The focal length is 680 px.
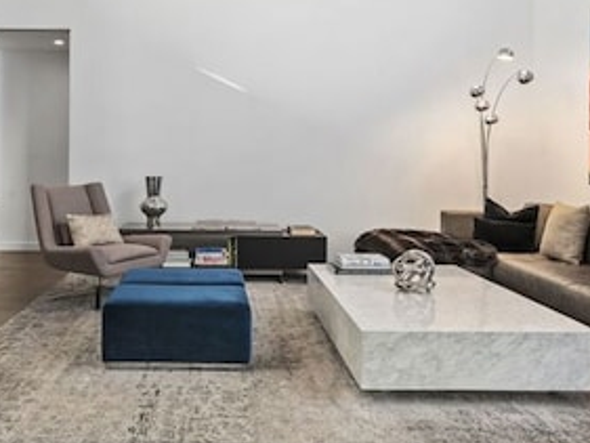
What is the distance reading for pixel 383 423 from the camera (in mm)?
2924

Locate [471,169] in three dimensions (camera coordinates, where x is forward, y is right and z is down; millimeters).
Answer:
(6936, 1720, -542)

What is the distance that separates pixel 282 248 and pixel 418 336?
302 centimetres

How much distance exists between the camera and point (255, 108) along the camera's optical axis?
667cm

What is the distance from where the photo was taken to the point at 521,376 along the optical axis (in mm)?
3172

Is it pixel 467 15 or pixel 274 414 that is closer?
pixel 274 414

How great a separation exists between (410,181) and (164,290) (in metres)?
3.78

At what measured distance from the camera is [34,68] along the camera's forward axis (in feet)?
24.7

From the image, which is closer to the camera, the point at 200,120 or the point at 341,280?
the point at 341,280

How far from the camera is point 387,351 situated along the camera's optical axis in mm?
3110

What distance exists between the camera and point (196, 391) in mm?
3194

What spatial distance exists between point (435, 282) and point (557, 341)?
1.17m

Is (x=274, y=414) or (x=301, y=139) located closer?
(x=274, y=414)

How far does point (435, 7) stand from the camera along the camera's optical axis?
6.78 meters

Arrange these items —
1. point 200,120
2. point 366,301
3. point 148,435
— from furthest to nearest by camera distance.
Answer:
point 200,120
point 366,301
point 148,435

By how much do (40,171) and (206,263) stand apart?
2993 millimetres

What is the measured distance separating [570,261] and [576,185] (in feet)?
4.80

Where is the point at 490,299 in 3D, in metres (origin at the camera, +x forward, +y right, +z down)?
(3.83, 1.02, 0.40)

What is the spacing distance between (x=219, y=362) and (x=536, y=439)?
4.77 ft

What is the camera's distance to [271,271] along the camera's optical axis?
620 centimetres

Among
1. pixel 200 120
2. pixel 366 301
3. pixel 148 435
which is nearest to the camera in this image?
pixel 148 435

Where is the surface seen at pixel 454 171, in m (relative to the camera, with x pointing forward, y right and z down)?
(6.91, 1.55, -0.52)

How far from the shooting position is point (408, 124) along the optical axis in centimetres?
683
